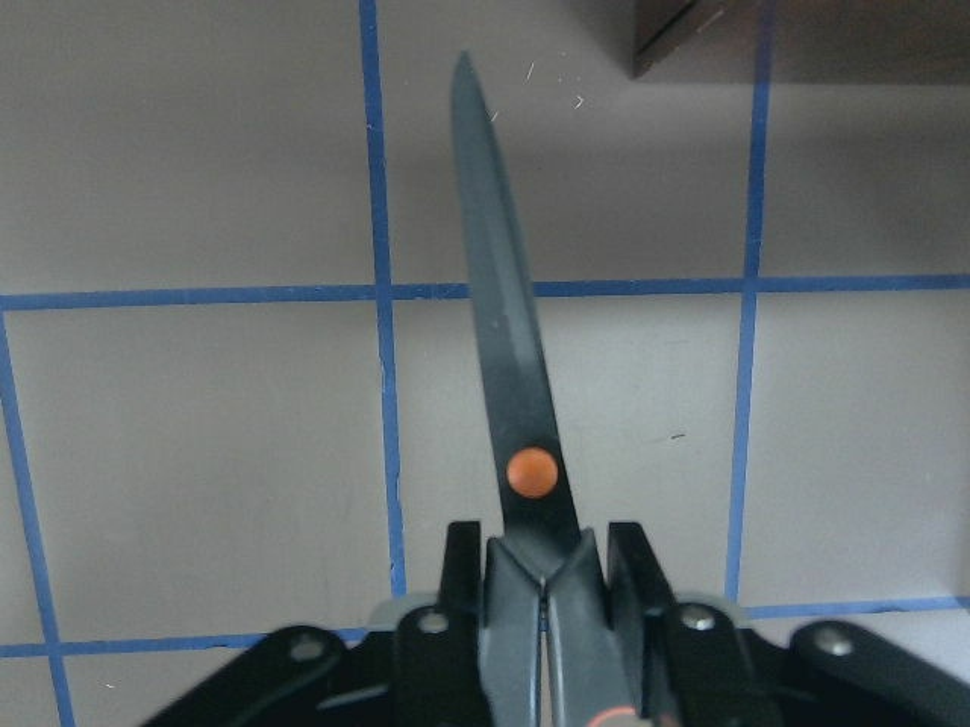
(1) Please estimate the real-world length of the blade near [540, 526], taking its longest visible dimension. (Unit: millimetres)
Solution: 108 millimetres
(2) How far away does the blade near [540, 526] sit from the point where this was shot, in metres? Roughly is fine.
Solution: 0.14 metres
